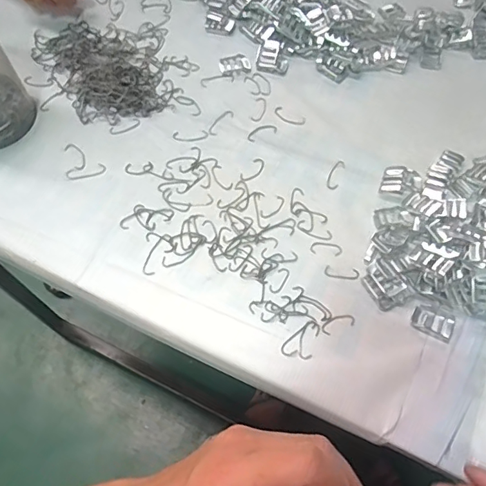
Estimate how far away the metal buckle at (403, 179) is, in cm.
51.2
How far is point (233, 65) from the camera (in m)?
0.602
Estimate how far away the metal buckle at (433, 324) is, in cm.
44.7
